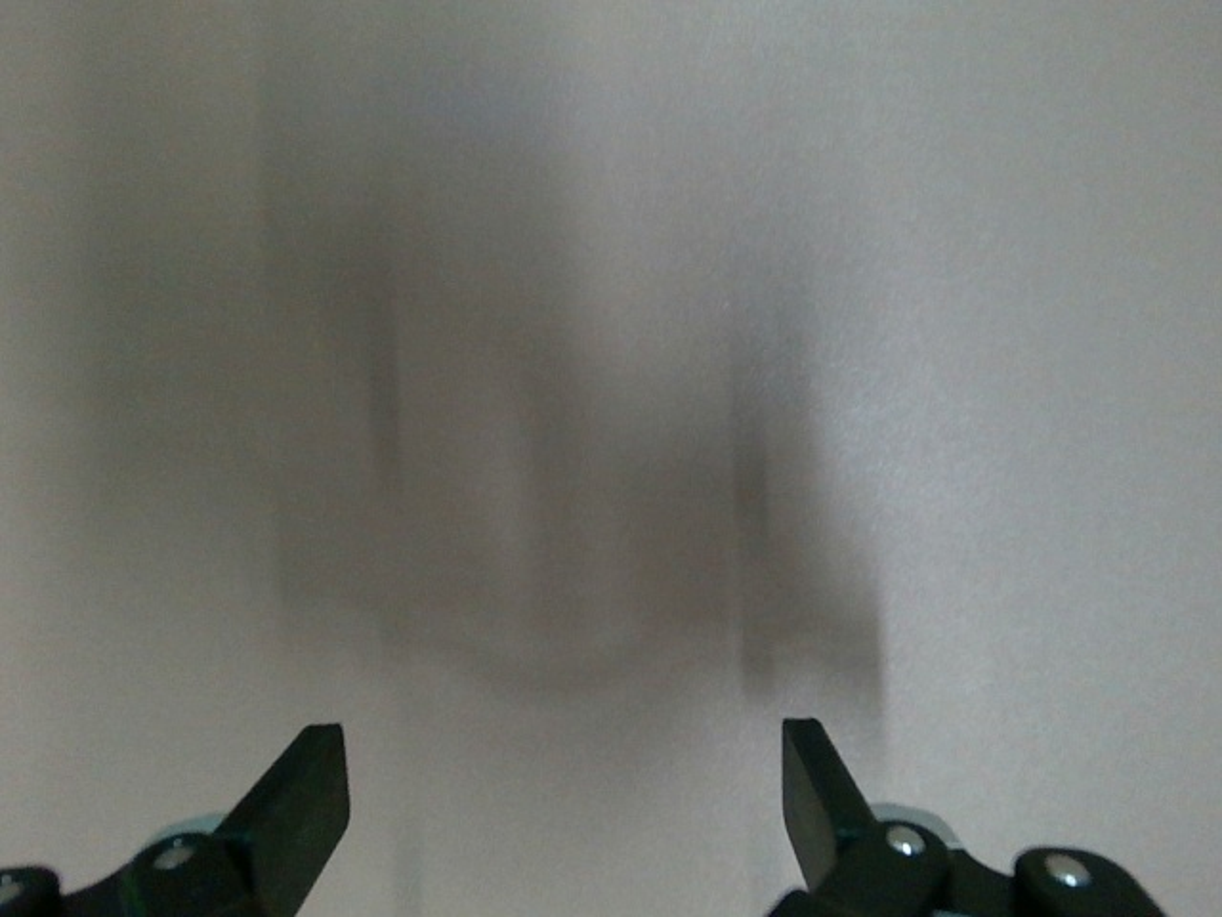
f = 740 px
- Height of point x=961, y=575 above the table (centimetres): 0
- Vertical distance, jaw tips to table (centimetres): 2
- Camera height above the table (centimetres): 18
